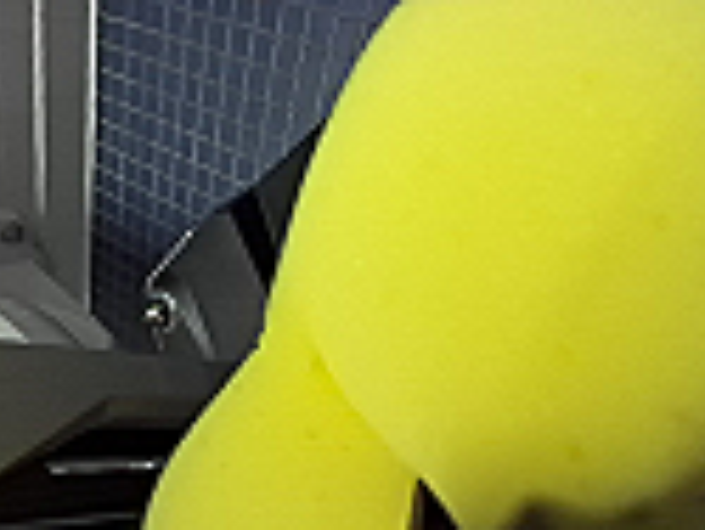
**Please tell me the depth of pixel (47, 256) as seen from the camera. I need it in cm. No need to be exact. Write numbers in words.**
one hundred thirteen centimetres

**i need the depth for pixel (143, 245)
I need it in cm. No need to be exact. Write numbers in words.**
one hundred ten centimetres

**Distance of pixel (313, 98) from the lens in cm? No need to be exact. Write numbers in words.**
seventy-nine centimetres

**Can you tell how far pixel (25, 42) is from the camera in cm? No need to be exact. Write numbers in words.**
ninety-five centimetres

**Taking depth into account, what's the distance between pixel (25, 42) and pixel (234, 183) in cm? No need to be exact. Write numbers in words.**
forty-seven centimetres

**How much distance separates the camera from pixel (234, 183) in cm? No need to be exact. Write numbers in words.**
ninety-one centimetres

